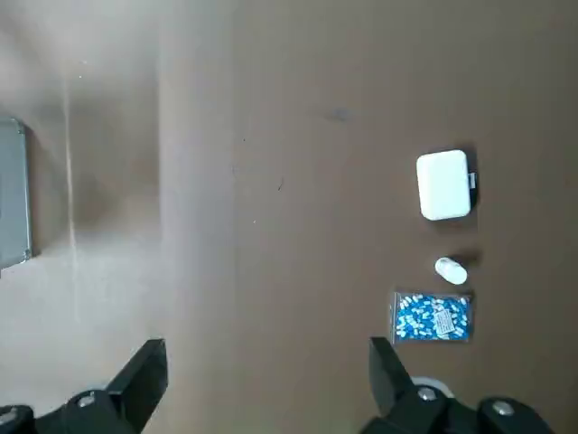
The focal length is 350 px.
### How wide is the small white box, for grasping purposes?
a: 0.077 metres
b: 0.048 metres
a

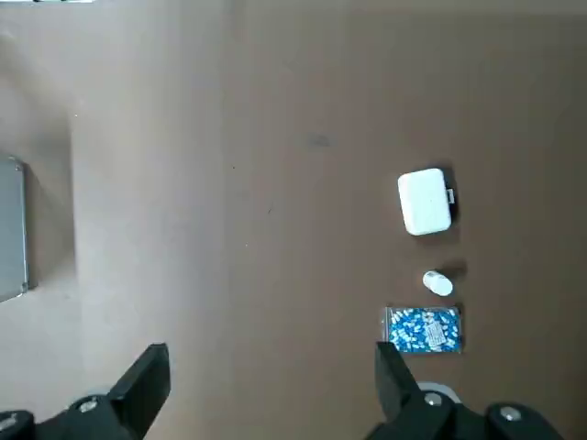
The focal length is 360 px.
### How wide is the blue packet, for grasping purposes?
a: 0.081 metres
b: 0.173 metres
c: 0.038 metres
a

